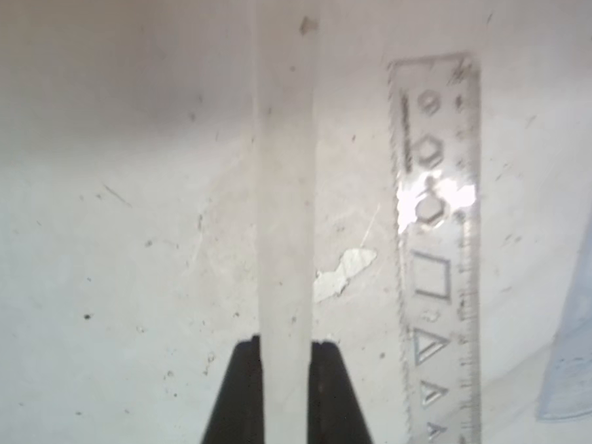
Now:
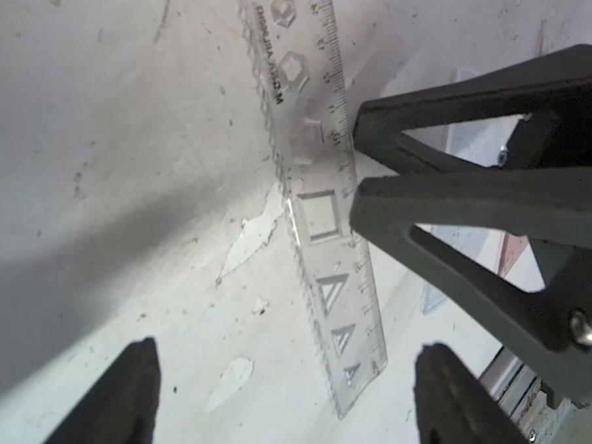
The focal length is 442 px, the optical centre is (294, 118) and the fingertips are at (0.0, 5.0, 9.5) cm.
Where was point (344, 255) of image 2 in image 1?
[449, 322]
